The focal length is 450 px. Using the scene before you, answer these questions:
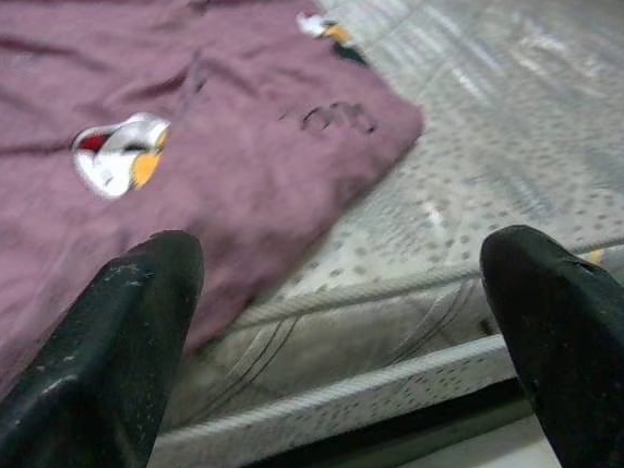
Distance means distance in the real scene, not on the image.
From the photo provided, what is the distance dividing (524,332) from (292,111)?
0.921 ft

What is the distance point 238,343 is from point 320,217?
9.1cm

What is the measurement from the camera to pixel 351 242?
0.33 metres

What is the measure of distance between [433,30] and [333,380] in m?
0.58

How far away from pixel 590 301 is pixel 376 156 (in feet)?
0.95

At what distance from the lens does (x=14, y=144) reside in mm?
301

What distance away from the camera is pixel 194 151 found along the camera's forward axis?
0.848ft

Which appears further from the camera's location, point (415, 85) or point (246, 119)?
point (415, 85)

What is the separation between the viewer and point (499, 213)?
0.39 metres

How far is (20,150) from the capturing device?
0.987 ft

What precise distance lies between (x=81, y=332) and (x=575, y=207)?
0.46 metres

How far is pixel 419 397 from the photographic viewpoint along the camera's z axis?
40.6 centimetres

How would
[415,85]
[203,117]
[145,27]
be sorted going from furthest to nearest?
1. [415,85]
2. [145,27]
3. [203,117]

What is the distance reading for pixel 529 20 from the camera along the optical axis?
0.81 m

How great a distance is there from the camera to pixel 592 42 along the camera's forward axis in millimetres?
798

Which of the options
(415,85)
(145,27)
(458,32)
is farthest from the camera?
(458,32)

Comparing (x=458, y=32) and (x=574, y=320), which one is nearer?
(x=574, y=320)

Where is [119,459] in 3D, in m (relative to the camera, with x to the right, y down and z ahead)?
(-0.028, 0.033, 0.066)

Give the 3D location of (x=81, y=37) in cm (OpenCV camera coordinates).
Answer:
(-21.5, -18.3, 41.0)

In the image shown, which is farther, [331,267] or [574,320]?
[331,267]

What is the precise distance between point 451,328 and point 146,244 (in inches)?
11.40

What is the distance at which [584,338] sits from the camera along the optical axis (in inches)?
2.64

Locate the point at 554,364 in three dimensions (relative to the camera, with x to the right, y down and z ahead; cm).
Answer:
(4.1, 2.2, 7.4)
